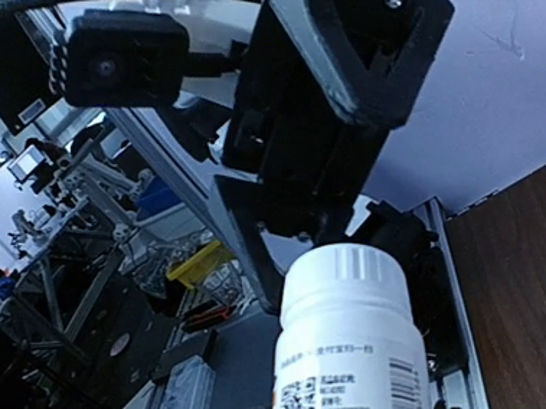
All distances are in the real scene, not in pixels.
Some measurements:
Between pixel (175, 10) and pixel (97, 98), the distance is five centimetres.
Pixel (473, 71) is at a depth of sixty centimetres.
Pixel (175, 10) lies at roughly eighteen centimetres from the camera.
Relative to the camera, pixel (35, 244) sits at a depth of three hundred sixty-two centimetres.
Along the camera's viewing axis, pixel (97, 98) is eighteen centimetres out.
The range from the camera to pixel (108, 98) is eighteen centimetres.
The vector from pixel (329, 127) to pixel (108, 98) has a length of nine centimetres.
